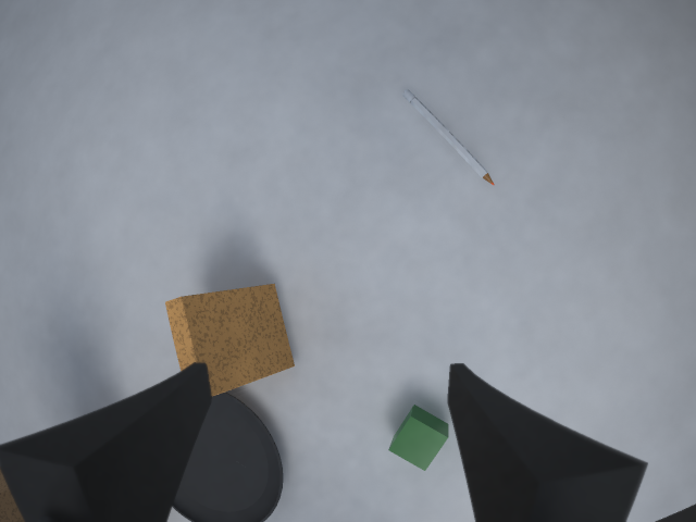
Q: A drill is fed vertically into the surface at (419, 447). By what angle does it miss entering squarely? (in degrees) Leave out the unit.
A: 0
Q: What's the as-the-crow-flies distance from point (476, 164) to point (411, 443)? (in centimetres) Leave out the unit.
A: 23.5
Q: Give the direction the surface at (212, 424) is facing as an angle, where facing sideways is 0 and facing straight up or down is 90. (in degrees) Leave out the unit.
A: 90
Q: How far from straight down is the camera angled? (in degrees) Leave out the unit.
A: 13
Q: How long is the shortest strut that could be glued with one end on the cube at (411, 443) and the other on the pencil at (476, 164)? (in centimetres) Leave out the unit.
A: 19.9
